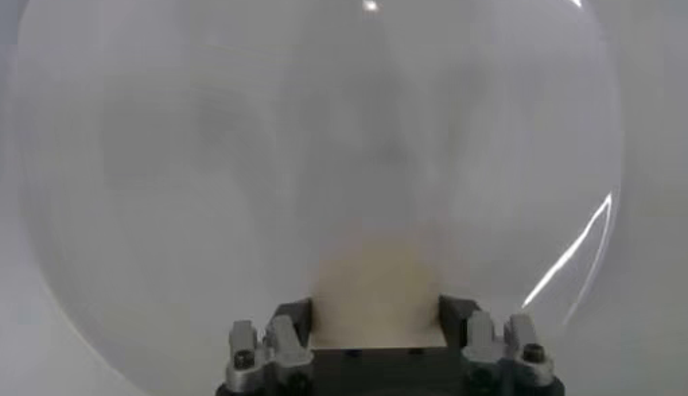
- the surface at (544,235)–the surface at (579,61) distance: 11 cm
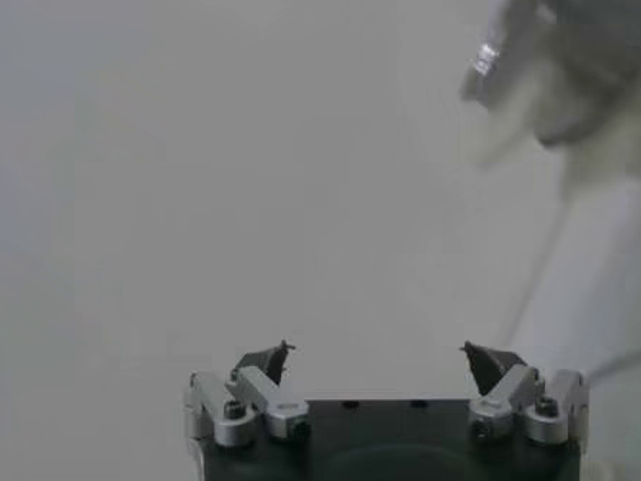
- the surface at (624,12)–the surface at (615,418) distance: 28 cm
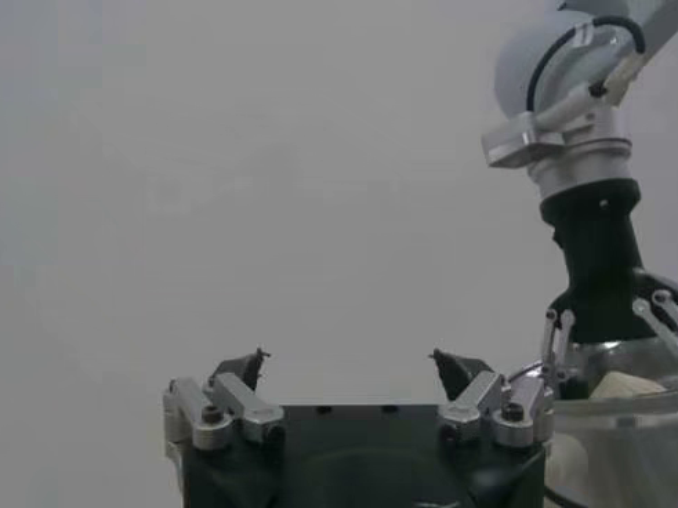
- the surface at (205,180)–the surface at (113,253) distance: 15 cm
